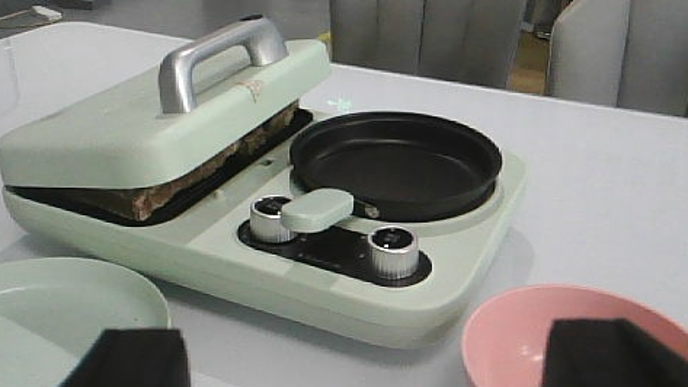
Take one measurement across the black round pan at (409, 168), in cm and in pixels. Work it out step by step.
Physical span ≈ 15.6 cm
Edges: (294, 166), (501, 166)
Span in pixels = 501 - 294 = 207 px
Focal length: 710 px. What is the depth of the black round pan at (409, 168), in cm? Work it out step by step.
Distance from the camera = focal length × physical span / span in pixels = 710 × 15.6 / 207 = 53.5 cm
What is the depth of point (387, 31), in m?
1.829
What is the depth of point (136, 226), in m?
0.483
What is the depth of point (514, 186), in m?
0.552
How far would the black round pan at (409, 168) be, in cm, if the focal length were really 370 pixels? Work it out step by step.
Distance from the camera = focal length × physical span / span in pixels = 370 × 15.6 / 207 = 27.9 cm
